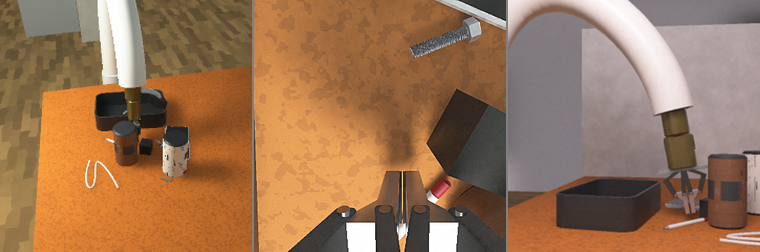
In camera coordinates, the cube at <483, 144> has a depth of 0.10 meters.
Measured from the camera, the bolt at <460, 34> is 0.11 meters away.
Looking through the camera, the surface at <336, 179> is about 0.14 meters away.
